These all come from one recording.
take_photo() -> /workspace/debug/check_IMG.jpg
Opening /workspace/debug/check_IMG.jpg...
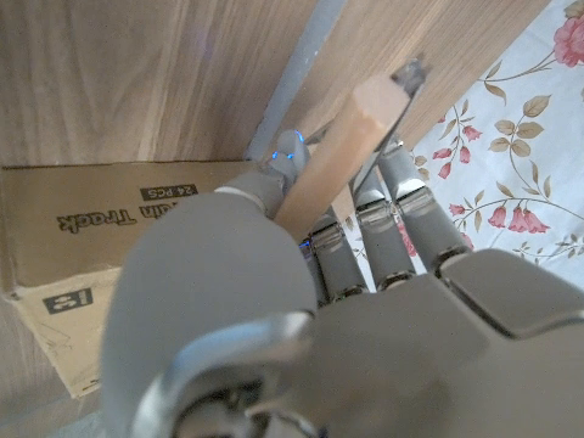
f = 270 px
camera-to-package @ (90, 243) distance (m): 0.141
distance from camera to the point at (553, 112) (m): 0.278
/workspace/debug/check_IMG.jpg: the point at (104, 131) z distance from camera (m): 0.157
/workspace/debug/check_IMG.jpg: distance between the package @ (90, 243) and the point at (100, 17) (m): 0.092
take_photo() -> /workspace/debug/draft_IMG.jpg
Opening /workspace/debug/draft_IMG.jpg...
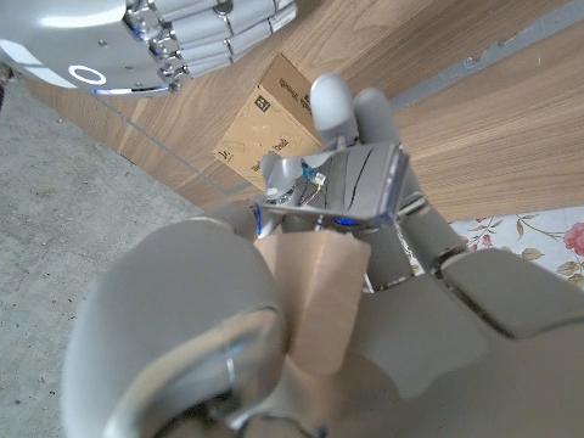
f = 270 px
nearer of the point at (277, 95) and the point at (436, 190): point at (277, 95)
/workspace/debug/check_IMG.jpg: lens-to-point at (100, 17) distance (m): 0.119
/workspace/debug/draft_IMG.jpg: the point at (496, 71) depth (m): 0.277
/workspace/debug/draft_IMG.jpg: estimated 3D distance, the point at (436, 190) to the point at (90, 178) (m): 0.896
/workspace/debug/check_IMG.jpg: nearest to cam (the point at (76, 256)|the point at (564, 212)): point at (76, 256)
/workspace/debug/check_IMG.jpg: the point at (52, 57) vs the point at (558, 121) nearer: point at (52, 57)
